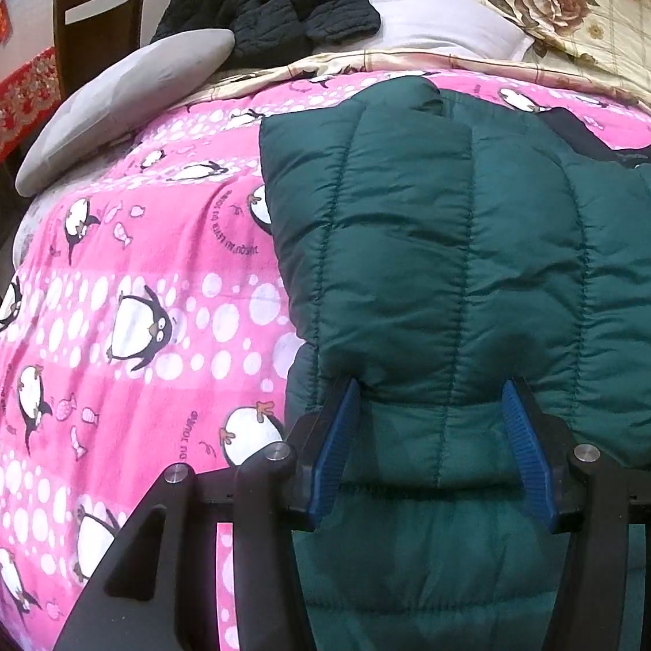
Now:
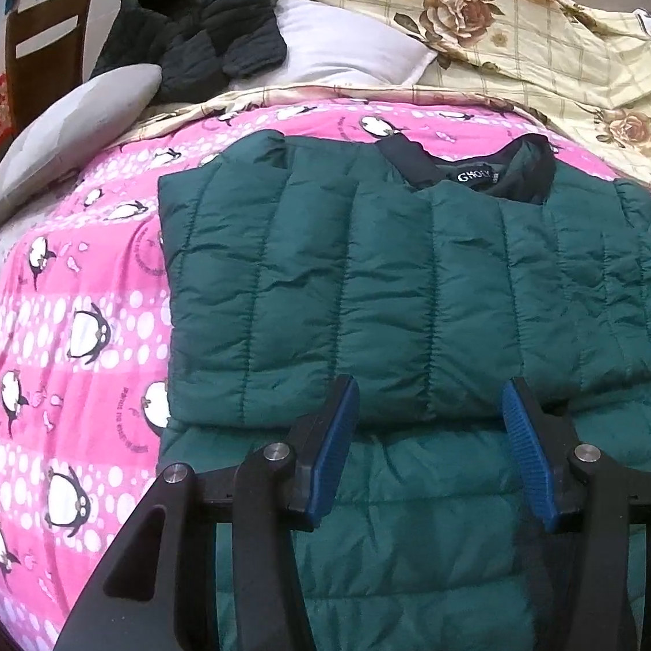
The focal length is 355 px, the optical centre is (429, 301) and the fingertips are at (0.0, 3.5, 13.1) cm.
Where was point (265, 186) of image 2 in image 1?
[447, 137]
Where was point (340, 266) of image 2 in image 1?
[582, 259]
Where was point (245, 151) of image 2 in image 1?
[394, 96]
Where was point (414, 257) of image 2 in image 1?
out of view
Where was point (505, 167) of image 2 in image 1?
out of view
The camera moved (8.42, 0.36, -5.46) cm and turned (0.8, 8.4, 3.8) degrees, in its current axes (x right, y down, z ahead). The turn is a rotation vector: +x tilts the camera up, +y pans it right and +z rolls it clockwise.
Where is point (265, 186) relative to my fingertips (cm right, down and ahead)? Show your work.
Same point in image 1: (447, 137)
Lens distortion: too large to triangulate
Estimated depth ≈ 19.7 cm
Right of the camera ≈ -10.2 cm
Down from the camera ≈ -7.2 cm
Offset = (right, down, depth) - fingertips = (-10.2, -7.2, 19.7) - (0.0, 3.5, 13.1) = (-10.2, -10.7, 6.6) cm
Between the fingers? no
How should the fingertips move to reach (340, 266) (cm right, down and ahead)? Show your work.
Same point in image 1: (582, 259)
Lens distortion: small
With the camera's turn undone = (582, 259) rotated by (-0.8, -8.4, -3.8) degrees = (521, 258)
Parallax in x = 521 - 340 = 181 px
Pixels from centre = 521 - 429 = 92 px
Depth = (focal length × move right - pixels from centre × move ahead) / parallax = (355 × 8.42 - 92 × (-5.46)) / 181 = (2989.1 - (-502.32)) / 181 = 3491.42 / 181 = 19.3 cm
Right of the camera ≈ -5.0 cm
Down from the camera ≈ -2.0 cm
Offset = (right, down, depth) - fingertips = (-5.0, -2.0, 19.3) - (0.0, 3.5, 13.1) = (-5.0, -5.5, 6.2) cm
Between the fingers? no
